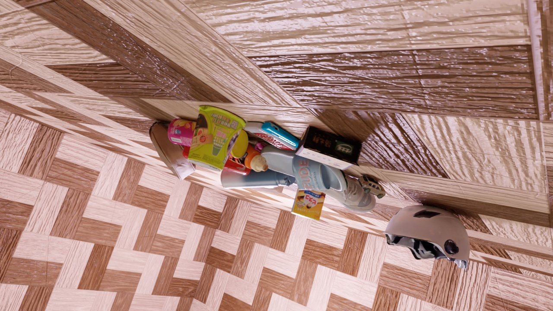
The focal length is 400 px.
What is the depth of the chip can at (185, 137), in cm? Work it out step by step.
Edge pixels: (167, 130), (247, 145)
Actual span parallel to the image plane ≈ 20.8 cm
Span in the image = sqrt((247 - 167)^2 + (145 - 130)^2) = 81 px
Distance from the camera = focal length * actual span / span in the image = 400 * 20.8 / 81 = 102.7 cm
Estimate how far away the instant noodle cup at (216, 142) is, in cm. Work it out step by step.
Edge pixels: (224, 109), (205, 167)
Actual span parallel to the image plane ≈ 13.6 cm
Span in the image = sqrt((224 - 205)^2 + (167 - 109)^2) = 61 px
Distance from the camera = focal length * actual span / span in the image = 400 * 13.6 / 61 = 89.2 cm
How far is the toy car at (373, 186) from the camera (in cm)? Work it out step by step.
Edge pixels: (360, 176), (382, 197)
Actual span parallel to the image plane ≈ 8.1 cm
Span in the image = sqrt((382 - 360)^2 + (197 - 176)^2) = 30 px
Distance from the camera = focal length * actual span / span in the image = 400 * 8.1 / 30 = 108.0 cm
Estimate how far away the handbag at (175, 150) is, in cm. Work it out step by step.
Edge pixels: (153, 123), (187, 176)
Actual span parallel to the image plane ≈ 19.3 cm
Span in the image = sqrt((187 - 153)^2 + (176 - 123)^2) = 63 px
Distance from the camera = focal length * actual span / span in the image = 400 * 19.3 / 63 = 122.5 cm
